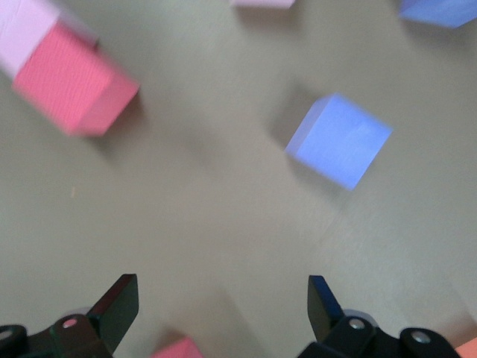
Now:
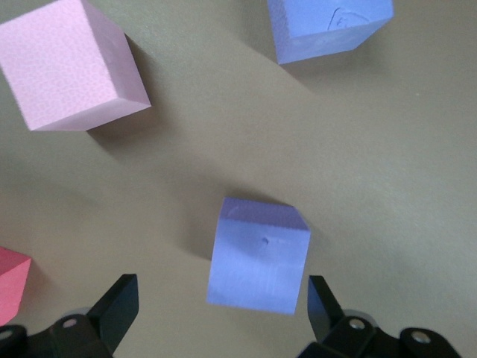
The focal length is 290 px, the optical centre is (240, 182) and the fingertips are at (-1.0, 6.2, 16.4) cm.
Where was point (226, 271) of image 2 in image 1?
[320, 135]
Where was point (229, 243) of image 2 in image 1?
[332, 118]
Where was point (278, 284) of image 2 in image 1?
[350, 163]
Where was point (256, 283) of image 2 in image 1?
[336, 157]
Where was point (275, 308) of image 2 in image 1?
[341, 180]
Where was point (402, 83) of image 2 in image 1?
out of view
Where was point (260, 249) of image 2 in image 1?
[350, 132]
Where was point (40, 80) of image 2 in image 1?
out of view
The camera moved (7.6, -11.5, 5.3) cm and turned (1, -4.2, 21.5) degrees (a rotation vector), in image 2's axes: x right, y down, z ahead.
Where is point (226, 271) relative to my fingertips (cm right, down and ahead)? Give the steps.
In image 1: (320, 135)
Lens distortion: small
With the camera's turn undone = (320, 135) rotated by (-1, 4.2, -21.5) degrees = (320, 109)
Disparity in y = 109 - 271 = -162 px
Pixels from centre = 109 - 182 = -73 px
Depth = (focal length · move down - pixels from centre · move ahead) / disparity = (290 · (-11.5) - (-73) · 5.3) / (-162) = (-3335 - (-386.9)) / (-162) = -2948.1 / (-162) = 18.2 cm
Right of the camera = (x - centre x) · depth / focal length = (226 - 240) · 18.2 / 290 = -0.9 cm
Down from the camera = (y - centre y) · depth / focal length = (271 - 182) · 18.2 / 290 = 5.6 cm
Offset = (right, down, depth) - fingertips = (-0.9, 5.6, 18.2) - (-1.0, 6.2, 16.4) = (0.1, -0.6, 1.8) cm
Would the fingertips close on that exact spot? no
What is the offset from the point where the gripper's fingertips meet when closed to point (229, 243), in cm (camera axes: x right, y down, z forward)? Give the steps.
In image 1: (332, 118)
Lens distortion: small
With the camera's turn undone = (332, 118) rotated by (-1, 4.2, -21.5) degrees = (325, 88)
Disparity in y = 88 - 243 = -155 px
Pixels from centre = 88 - 182 = -94 px
Depth = (focal length · move down - pixels from centre · move ahead) / disparity = (290 · (-11.5) - (-94) · 5.3) / (-155) = (-3335 - (-498.2)) / (-155) = -2836.8 / (-155) = 18.3 cm
Right of the camera = (x - centre x) · depth / focal length = (229 - 240) · 18.3 / 290 = -0.7 cm
Down from the camera = (y - centre y) · depth / focal length = (243 - 182) · 18.3 / 290 = 3.8 cm
Offset = (right, down, depth) - fingertips = (-0.7, 3.8, 18.3) - (-1.0, 6.2, 16.4) = (0.3, -2.4, 1.9) cm
Would the fingertips close on that exact spot? no
